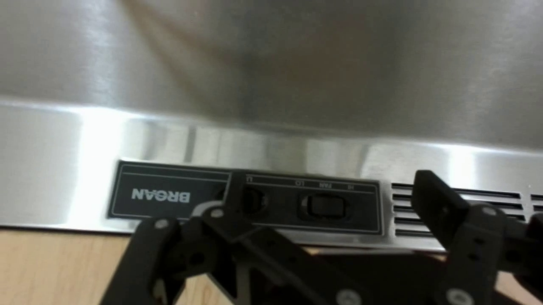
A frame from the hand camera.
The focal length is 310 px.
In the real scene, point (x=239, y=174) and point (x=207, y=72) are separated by 5.1 centimeters, point to point.
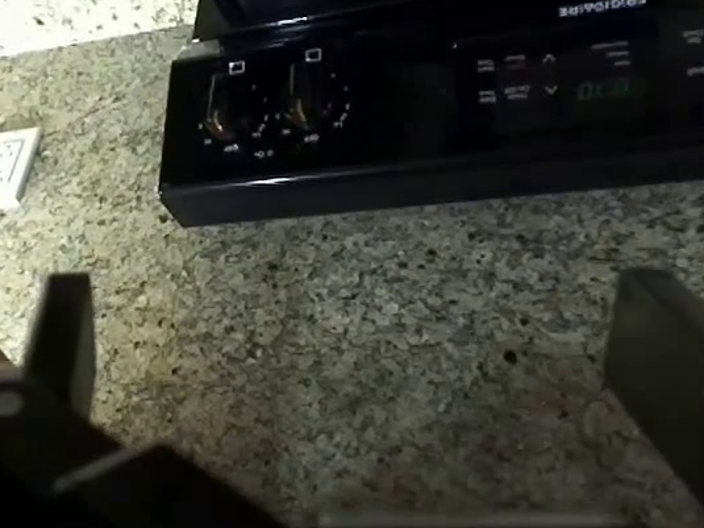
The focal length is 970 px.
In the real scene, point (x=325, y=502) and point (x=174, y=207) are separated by 29.9 centimeters, point to point.
